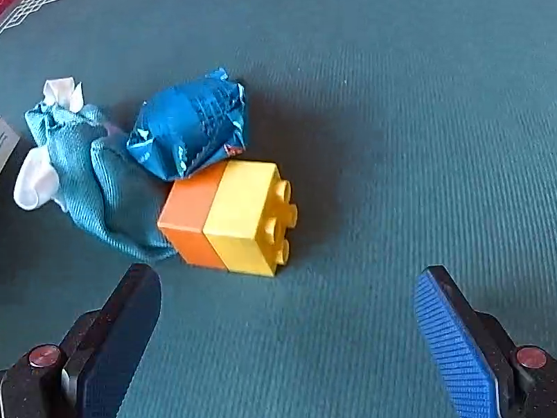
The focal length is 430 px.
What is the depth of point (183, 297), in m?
0.160
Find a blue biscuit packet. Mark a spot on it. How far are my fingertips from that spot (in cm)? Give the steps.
Where the fingertips would meet: pixel (288, 275), depth ≈ 12.9 cm
Blue biscuit packet: pixel (189, 126), depth ≈ 14.7 cm
Forward = object depth − fingertip depth = 14.7 − 12.9 = 1.8 cm
Right of the fingertips ≈ -3.4 cm
Down from the fingertips ≈ -4.7 cm
Straight-line distance = √(forward² + right² + down²) = √(1.8² + (-3.4)² + (-4.7)²) = 6.1 cm
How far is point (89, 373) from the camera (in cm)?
6.8
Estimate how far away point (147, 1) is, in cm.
34.0
